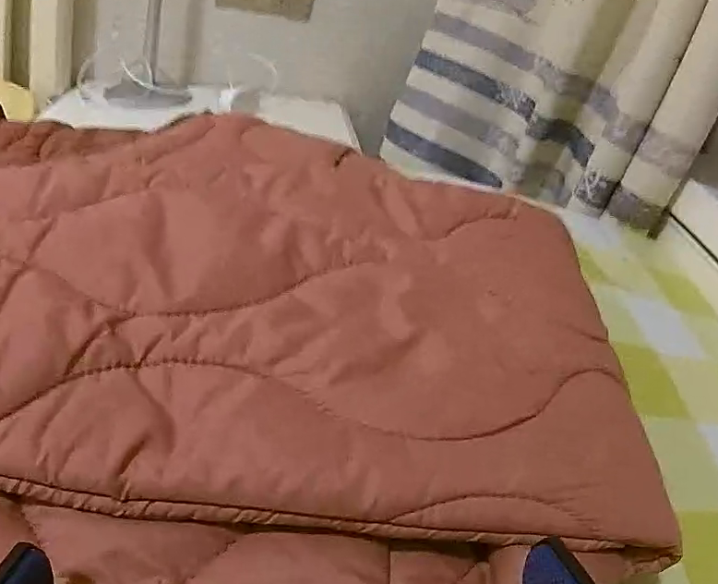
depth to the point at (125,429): 4.8 inches
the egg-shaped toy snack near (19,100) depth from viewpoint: no egg-shaped toy snack in view
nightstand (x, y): (208,100)
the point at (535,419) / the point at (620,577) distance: 2.1 inches
